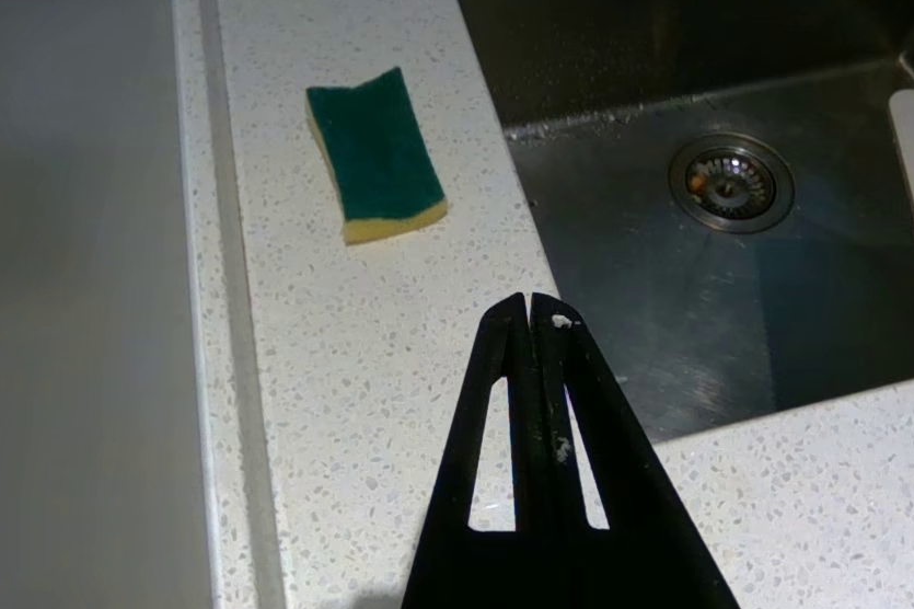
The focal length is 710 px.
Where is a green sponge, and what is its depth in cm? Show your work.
Position in the image: (362, 115)
Opposite edges: (331, 167), (422, 141)
Span in pixels = sqrt((422 - 331)**2 + (167 - 141)**2) = 95 px
Physical span ~ 4.9 cm
Depth = focal length * physical span / span in pixels = 710 * 4.9 / 95 = 36.6 cm
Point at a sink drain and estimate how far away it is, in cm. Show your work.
Position in the image: (731, 181)
Opposite edges: (670, 182), (791, 182)
Span in pixels = 791 - 670 = 121 px
Physical span ~ 11.7 cm
Depth = focal length * physical span / span in pixels = 710 * 11.7 / 121 = 68.7 cm
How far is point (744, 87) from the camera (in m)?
0.723
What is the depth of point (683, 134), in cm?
70.1
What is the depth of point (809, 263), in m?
0.638
